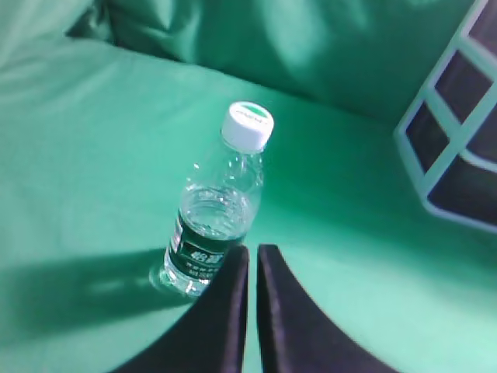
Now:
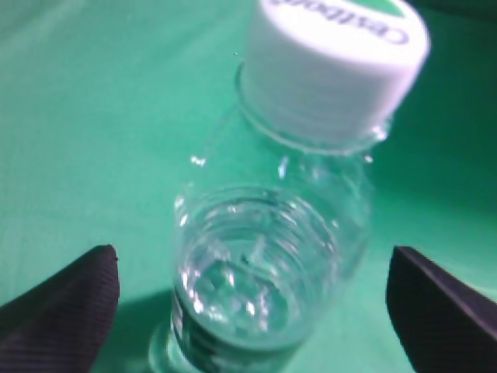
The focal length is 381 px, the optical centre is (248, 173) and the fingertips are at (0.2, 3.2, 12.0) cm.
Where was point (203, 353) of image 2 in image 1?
[186, 255]
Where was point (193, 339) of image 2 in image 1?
[184, 245]
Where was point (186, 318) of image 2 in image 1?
[184, 231]
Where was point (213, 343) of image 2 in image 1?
[195, 243]
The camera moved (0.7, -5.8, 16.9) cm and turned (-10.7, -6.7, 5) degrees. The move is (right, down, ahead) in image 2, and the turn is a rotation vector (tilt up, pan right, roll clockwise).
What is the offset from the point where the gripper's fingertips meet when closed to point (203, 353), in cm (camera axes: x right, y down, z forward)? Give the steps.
Match in image 1: (186, 255)
Lens distortion: small
With the camera's turn undone = (186, 255) rotated by (10.7, 6.7, -5) degrees = (236, 185)
Disparity in y = 185 - 353 = -168 px
Pixels from centre = 185 - 173 = 12 px
Depth = (focal length × move down - pixels from centre × move ahead) / disparity = (381 × (-5.8) - 12 × 16.9) / (-168) = (-2209.8 - 202.8) / (-168) = -2412.6 / (-168) = 14.4 cm
Right of the camera = (x - centre x) × depth / focal length = (203 - 248) × 14.4 / 381 = -1.7 cm
Down from the camera = (y - centre y) × depth / focal length = (353 - 173) × 14.4 / 381 = 6.8 cm
From the fingertips = (right, down, depth) - fingertips = (-1.7, 6.8, 14.4) - (0.2, 3.2, 12.0) = (-1.9, 3.6, 2.4) cm
Is that point where the fingertips would close? no
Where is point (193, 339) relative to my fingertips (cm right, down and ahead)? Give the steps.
Match in image 1: (184, 245)
Lens distortion: small
With the camera's turn undone = (184, 245) rotated by (10.7, 6.7, -5) degrees = (233, 176)
Disparity in y = 176 - 339 = -163 px
Pixels from centre = 176 - 173 = 3 px
Depth = (focal length × move down - pixels from centre × move ahead) / disparity = (381 × (-5.8) - 3 × 16.9) / (-163) = (-2209.8 - 50.7) / (-163) = -2260.5 / (-163) = 13.9 cm
Right of the camera = (x - centre x) × depth / focal length = (193 - 248) × 13.9 / 381 = -2.0 cm
Down from the camera = (y - centre y) × depth / focal length = (339 - 173) × 13.9 / 381 = 6.1 cm
From the fingertips = (right, down, depth) - fingertips = (-2.0, 6.1, 13.9) - (0.2, 3.2, 12.0) = (-2.2, 2.9, 1.9) cm
Is that point where the fingertips would close? no
